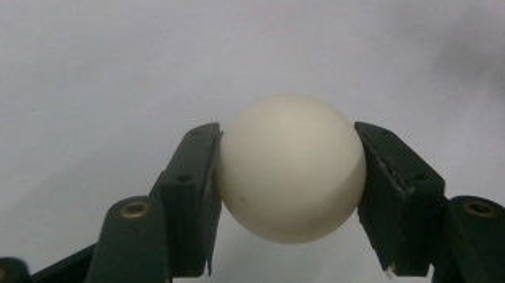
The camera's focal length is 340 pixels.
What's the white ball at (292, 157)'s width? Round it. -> It's about 3 cm across.
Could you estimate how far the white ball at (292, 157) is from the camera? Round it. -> I'd estimate 7 cm.
